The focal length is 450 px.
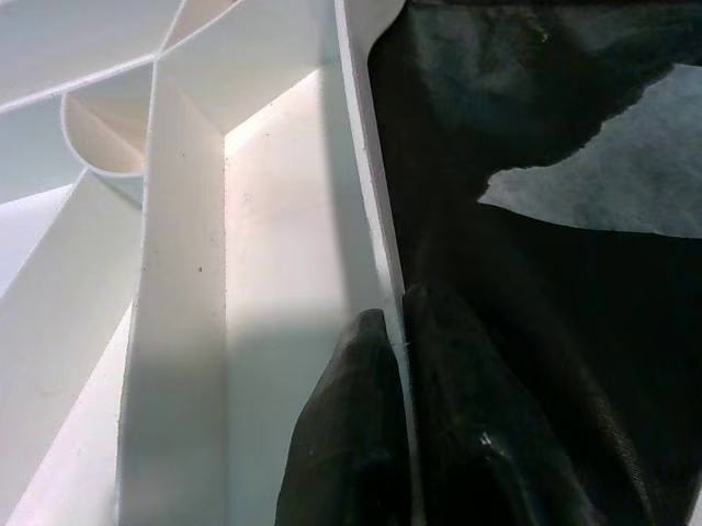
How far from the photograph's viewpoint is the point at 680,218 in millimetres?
94

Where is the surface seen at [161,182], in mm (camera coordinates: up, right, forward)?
(25, -57, 132)

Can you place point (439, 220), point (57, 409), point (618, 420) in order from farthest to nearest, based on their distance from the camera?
1. point (57, 409)
2. point (439, 220)
3. point (618, 420)

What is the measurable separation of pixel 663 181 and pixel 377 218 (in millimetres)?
64

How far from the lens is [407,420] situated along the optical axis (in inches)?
2.78

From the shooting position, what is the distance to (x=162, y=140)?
0.458 feet

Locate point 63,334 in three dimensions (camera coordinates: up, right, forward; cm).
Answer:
(-2.2, -9.0, 13.6)

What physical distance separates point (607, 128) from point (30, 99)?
0.180 metres

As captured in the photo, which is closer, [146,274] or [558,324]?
[558,324]

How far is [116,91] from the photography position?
15.5 cm

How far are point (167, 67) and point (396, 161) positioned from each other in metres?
0.083

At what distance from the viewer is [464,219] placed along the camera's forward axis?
105 millimetres

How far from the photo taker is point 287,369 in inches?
4.54

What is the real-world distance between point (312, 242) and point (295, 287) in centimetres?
1.4

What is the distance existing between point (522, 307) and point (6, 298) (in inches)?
5.45

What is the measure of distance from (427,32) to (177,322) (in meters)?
0.109

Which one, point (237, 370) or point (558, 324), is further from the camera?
point (237, 370)

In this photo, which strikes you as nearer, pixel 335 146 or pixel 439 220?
pixel 439 220

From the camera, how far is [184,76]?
14.5 centimetres

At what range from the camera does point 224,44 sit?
0.139 m

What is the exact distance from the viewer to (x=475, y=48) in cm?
12.6

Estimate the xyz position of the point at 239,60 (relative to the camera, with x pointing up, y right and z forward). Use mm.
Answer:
(66, -37, 143)

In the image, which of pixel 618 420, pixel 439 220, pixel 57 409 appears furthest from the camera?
pixel 57 409
